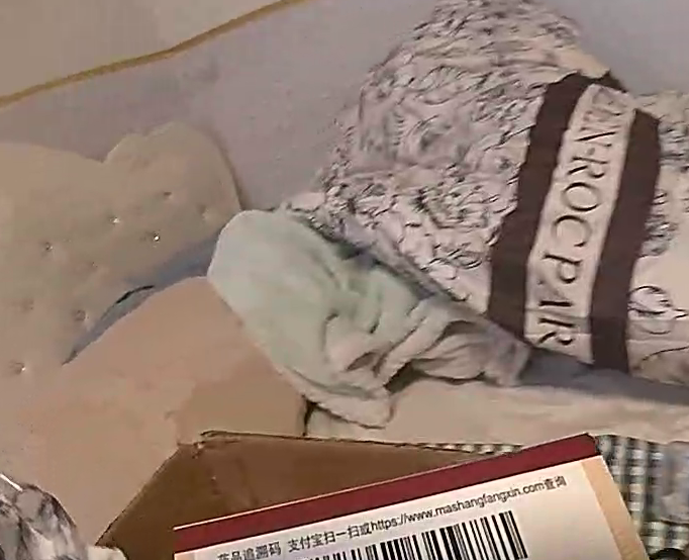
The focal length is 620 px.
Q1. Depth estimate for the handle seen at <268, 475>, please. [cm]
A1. no handle in view

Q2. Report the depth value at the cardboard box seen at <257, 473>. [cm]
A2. 38.9 centimetres

